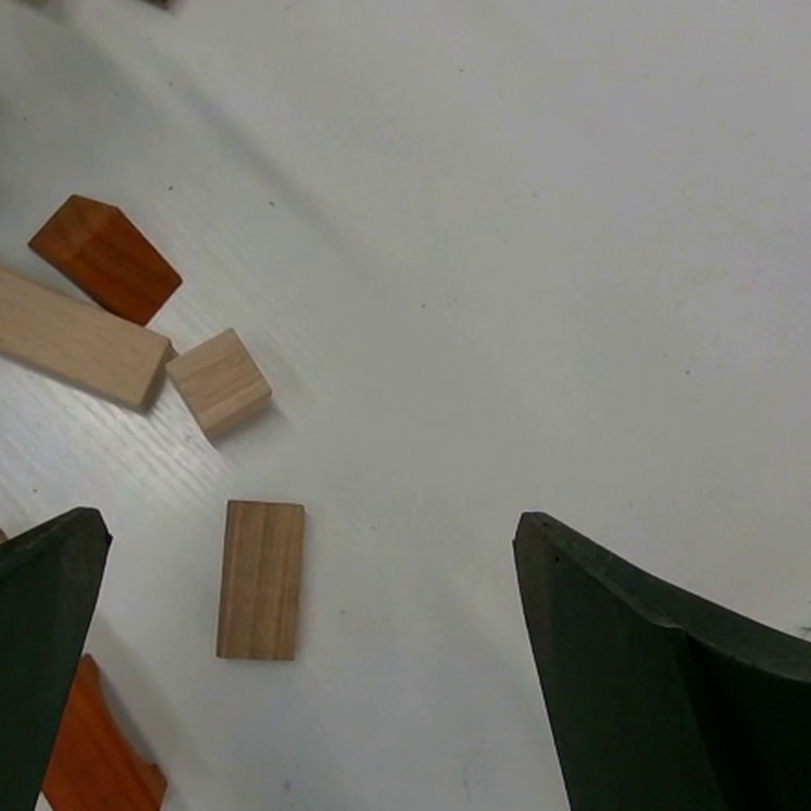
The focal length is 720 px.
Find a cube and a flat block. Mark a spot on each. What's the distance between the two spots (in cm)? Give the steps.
Cube: at (221, 384), depth: about 26.8 cm
Flat block: at (263, 577), depth: about 27.5 cm
Difference across the image: about 7.4 cm
Depth difference = 27.5 - 26.8 = 0.7 cm
Straight-line distance = sqrt(difference across the image^2 + depth difference^2) = sqrt(7.4^2 + 0.7^2) = 7.4 cm
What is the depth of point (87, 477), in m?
0.28
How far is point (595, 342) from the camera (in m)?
0.32
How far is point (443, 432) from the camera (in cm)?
30.7
